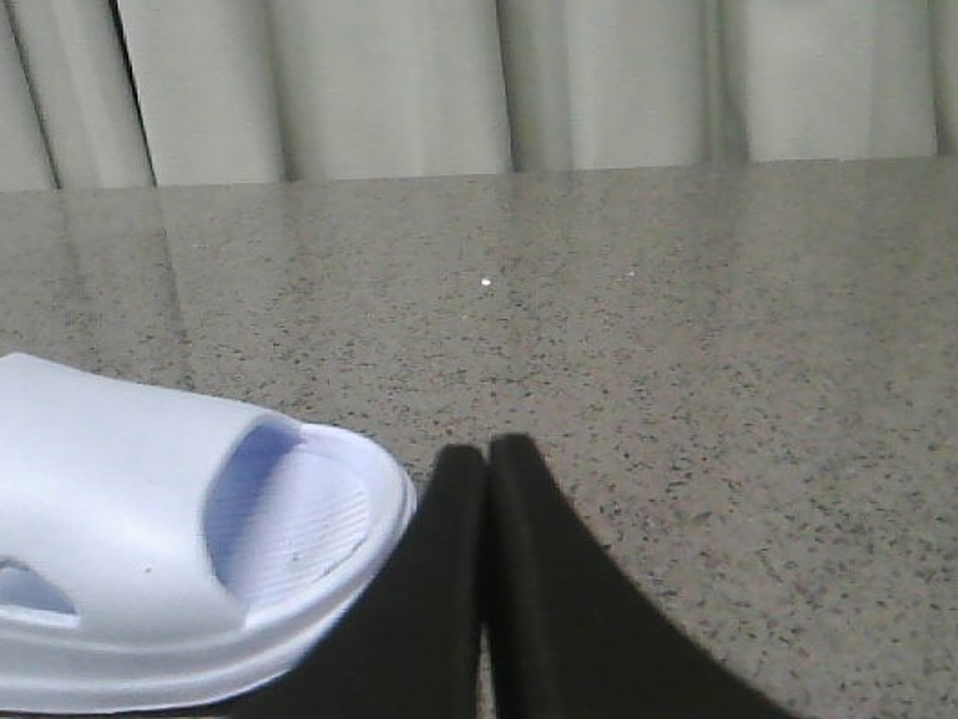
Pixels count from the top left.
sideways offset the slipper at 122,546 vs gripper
left by 84 mm

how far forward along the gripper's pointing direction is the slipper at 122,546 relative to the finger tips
73 mm

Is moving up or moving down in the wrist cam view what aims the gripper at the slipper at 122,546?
down

